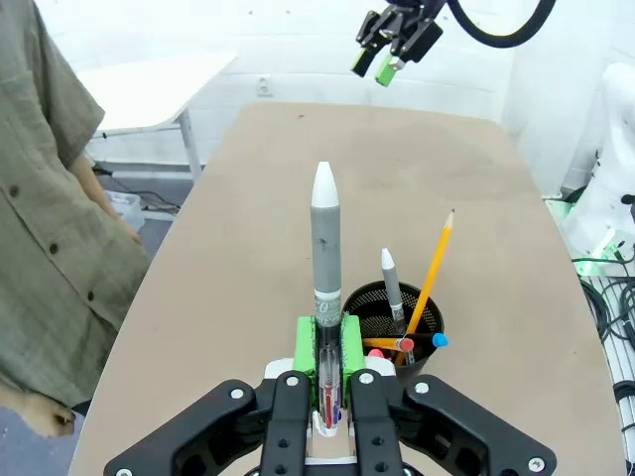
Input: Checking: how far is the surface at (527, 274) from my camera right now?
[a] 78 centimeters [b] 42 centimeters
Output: b
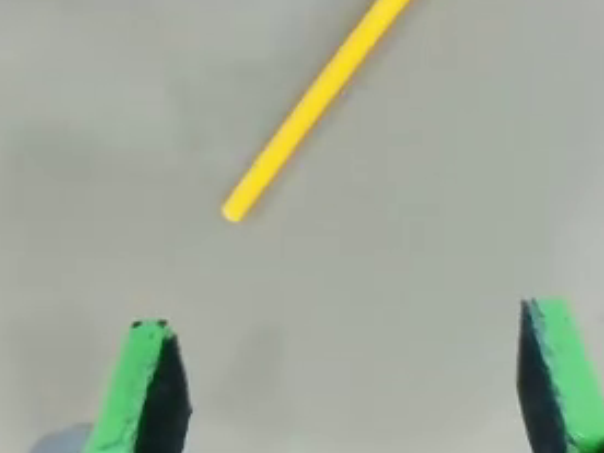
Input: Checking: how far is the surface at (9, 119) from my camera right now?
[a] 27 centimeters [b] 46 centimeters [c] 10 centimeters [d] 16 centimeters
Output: a
